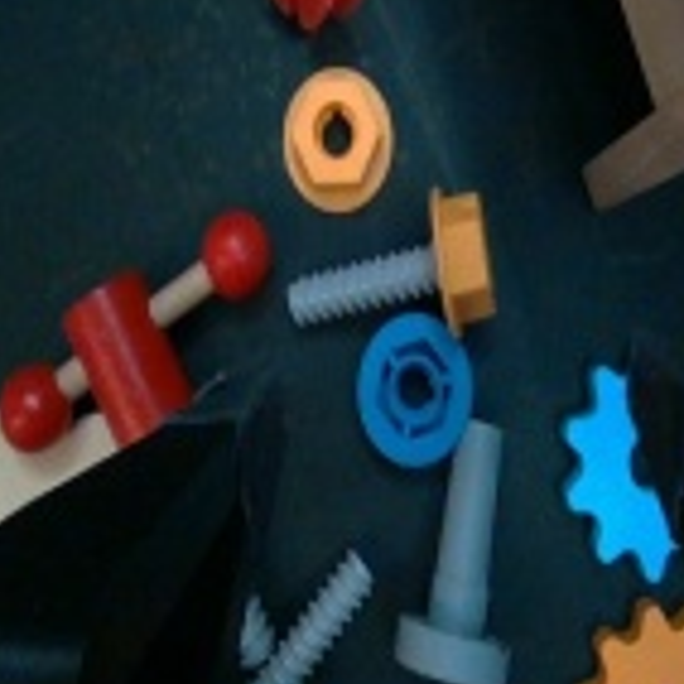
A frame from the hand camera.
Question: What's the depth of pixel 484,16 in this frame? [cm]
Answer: 24 cm.

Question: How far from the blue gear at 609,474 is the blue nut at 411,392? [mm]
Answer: 64 mm.

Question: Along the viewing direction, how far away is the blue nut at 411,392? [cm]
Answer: 23 cm.

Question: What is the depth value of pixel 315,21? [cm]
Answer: 22 cm.

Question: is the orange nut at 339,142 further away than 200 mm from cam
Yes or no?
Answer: Yes.

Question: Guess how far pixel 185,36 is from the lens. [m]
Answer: 0.24 m.

